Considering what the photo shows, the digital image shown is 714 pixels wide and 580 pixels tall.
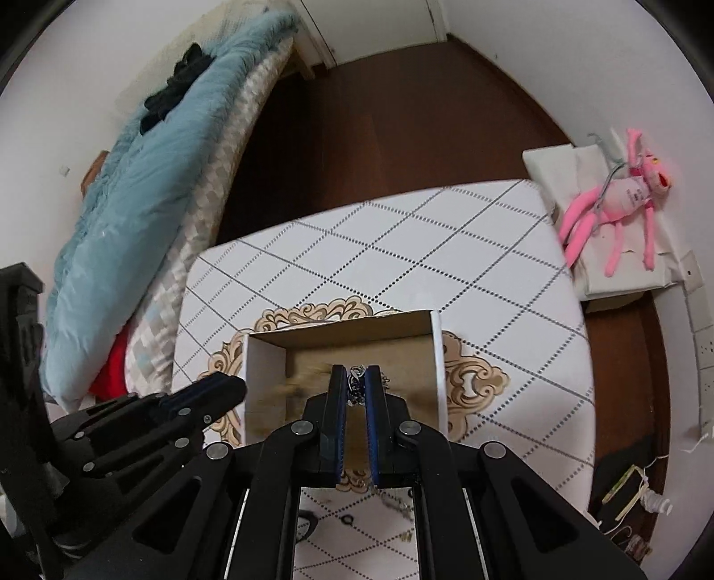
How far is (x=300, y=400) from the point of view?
0.924 ft

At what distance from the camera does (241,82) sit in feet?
2.312

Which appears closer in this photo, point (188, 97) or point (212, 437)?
point (212, 437)

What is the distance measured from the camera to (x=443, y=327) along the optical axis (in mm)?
262

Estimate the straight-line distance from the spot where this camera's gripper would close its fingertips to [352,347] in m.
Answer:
0.156

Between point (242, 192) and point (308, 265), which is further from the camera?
point (242, 192)

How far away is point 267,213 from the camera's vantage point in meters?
1.077

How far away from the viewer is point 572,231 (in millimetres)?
445

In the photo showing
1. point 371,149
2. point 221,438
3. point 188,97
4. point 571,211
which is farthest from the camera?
point 371,149

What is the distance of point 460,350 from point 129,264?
1.768 ft

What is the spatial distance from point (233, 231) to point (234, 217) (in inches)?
3.21

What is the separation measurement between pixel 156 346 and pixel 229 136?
0.590m

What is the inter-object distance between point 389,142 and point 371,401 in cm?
114.0

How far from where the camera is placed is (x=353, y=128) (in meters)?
1.094

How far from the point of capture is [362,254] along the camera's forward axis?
0.320m

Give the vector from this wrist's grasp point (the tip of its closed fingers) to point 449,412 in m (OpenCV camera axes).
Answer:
(0.088, 0.066, 0.104)

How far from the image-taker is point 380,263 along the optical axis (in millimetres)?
308

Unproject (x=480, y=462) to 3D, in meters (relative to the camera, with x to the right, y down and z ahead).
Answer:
(0.035, 0.044, 0.061)

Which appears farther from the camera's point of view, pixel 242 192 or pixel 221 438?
pixel 242 192

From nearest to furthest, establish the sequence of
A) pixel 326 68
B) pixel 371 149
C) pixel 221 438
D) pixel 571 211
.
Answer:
1. pixel 221 438
2. pixel 571 211
3. pixel 371 149
4. pixel 326 68

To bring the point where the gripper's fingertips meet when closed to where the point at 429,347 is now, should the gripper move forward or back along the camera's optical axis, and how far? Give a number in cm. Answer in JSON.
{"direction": "forward", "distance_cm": 12.7}

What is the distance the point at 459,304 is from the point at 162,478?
271 millimetres

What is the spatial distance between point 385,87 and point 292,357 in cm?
152.5

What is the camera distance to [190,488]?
49mm

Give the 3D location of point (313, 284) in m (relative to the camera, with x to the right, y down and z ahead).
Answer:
(-0.050, -0.022, 0.330)

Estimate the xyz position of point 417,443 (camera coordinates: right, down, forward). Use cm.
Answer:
(1.8, 4.0, 7.0)

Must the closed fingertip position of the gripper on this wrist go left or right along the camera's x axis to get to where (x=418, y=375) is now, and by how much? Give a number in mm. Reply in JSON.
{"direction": "right", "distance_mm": 60}
